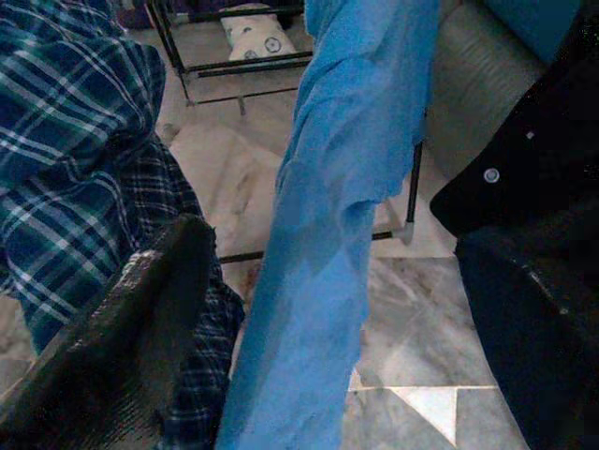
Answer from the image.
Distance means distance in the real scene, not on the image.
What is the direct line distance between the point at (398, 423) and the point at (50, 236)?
74.4 cm.

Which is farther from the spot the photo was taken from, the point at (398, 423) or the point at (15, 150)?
The point at (398, 423).

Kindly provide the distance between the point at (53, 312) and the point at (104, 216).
4.4 cm.

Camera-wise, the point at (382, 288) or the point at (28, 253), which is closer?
The point at (28, 253).

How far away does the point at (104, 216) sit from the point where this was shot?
16.7 cm.

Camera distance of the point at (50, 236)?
15.4 cm.

